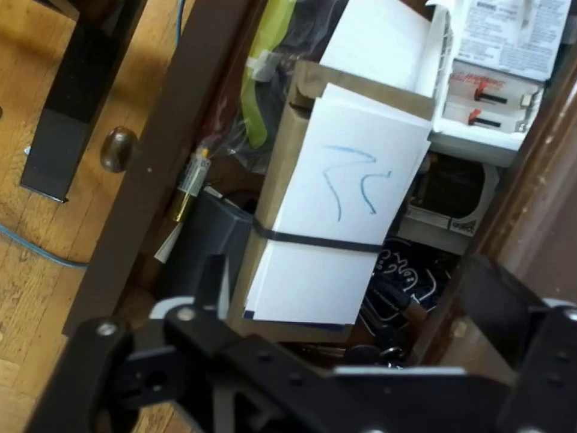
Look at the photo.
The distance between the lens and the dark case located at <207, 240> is 25.9 centimetres.
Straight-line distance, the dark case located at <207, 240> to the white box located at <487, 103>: 18.3 centimetres.
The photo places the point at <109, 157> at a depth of 24.2 centimetres.
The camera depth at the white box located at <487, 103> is 26.6 centimetres.
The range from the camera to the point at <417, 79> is 26.5 centimetres.
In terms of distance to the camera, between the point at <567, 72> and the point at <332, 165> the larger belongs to the point at <332, 165>.
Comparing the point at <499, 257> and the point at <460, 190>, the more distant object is the point at <460, 190>.
